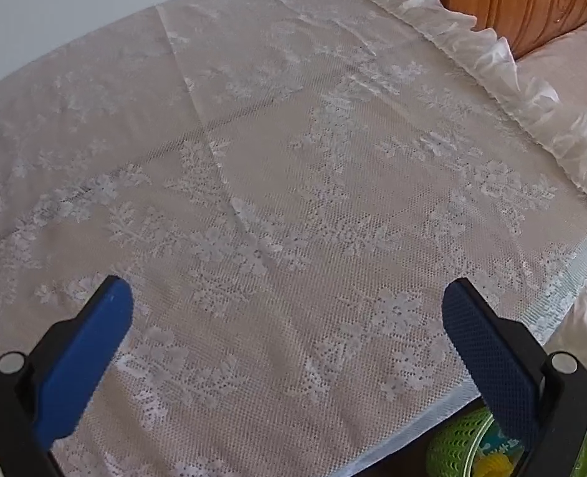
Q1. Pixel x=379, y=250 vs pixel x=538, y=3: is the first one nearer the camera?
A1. yes

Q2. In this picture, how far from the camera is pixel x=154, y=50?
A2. 16.0 inches

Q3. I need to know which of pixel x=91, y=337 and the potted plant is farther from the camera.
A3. potted plant not visible

